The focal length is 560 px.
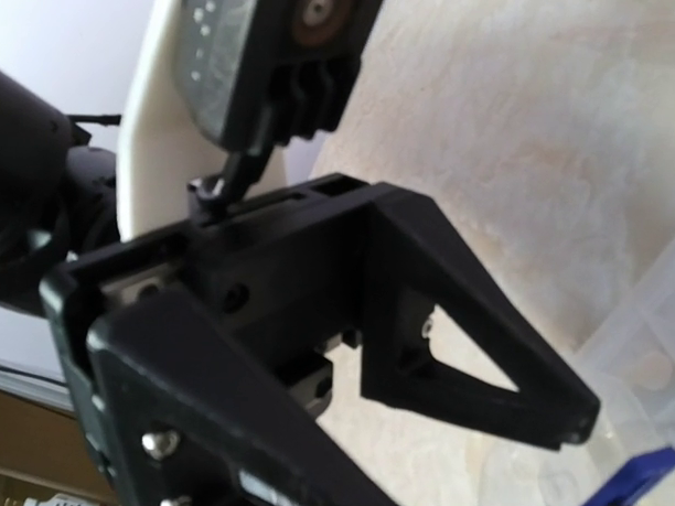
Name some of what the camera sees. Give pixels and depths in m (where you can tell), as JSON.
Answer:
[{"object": "clear pill organiser", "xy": [652, 322]}, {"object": "white arm link", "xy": [145, 124], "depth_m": 0.121}, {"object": "pale mottled counter", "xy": [564, 135], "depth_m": 0.238}]

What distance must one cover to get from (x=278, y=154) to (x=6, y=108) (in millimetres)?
84

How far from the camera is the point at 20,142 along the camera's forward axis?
154 mm

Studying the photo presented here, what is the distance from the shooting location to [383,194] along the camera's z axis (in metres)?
0.155

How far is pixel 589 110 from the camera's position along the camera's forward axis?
0.226 meters

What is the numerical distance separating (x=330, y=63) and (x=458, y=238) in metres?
0.060

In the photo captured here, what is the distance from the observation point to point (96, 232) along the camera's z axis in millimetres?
168

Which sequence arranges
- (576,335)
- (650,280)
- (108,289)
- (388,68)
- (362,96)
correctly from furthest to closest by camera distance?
(362,96) → (388,68) → (576,335) → (650,280) → (108,289)

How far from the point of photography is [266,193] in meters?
0.158

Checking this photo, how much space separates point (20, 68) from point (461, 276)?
2.262ft

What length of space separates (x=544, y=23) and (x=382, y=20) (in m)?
0.379

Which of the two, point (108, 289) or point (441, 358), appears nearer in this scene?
point (108, 289)

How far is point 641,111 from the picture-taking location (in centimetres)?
19.6

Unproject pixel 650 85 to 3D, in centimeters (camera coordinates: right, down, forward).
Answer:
(12.0, -6.4, 19.5)

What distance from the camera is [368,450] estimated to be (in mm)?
313

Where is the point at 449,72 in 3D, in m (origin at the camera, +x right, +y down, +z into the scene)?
(0.080, -0.129, 0.387)

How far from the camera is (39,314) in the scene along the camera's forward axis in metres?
0.222

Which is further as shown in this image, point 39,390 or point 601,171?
point 39,390
